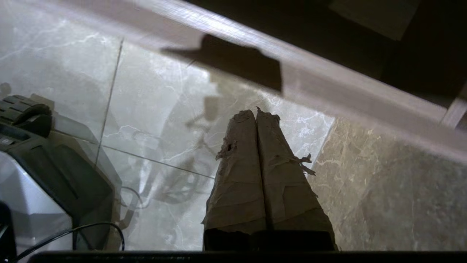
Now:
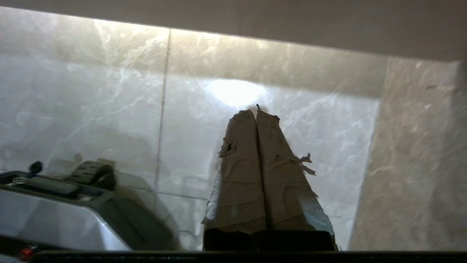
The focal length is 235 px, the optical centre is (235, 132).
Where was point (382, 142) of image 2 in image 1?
[338, 136]
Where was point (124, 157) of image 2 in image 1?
[66, 100]
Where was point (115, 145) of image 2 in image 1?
[56, 85]
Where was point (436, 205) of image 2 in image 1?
[368, 205]
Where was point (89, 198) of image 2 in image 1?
[11, 140]
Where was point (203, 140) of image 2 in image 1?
[160, 99]
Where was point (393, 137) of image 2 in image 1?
[349, 134]
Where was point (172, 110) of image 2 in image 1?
[130, 58]
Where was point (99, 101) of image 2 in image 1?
[38, 27]
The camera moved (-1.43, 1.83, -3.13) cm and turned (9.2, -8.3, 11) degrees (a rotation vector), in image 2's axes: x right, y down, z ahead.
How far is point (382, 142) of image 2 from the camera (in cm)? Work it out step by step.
Same point in image 1: (338, 136)
Lens distortion: small
With the camera's turn undone = (338, 136) rotated by (-9.2, 8.3, -11) degrees = (385, 151)
Parallax in y = 151 − 142 = 9 px, too small to triangulate
Estimated depth ≈ 55.1 cm
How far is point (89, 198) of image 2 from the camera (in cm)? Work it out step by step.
Same point in image 1: (11, 140)
Lens distortion: too large to triangulate
Estimated depth ≈ 43.2 cm
